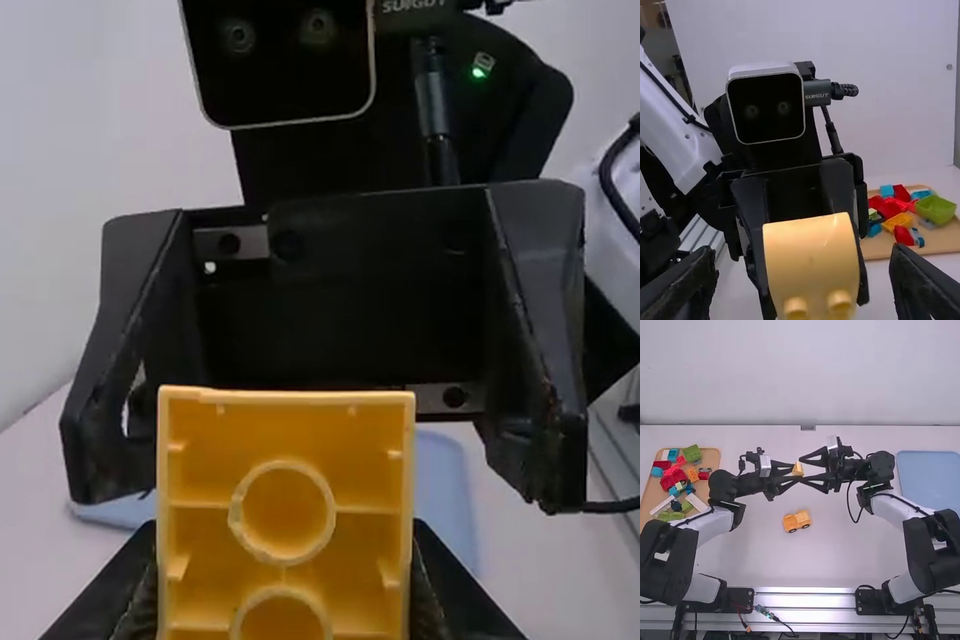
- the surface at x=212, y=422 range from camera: 7.9 cm
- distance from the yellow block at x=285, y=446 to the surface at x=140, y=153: 91.2 cm
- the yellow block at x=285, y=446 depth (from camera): 7.9 cm
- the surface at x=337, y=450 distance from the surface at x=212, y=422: 1.6 cm
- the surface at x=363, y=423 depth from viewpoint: 8.0 cm
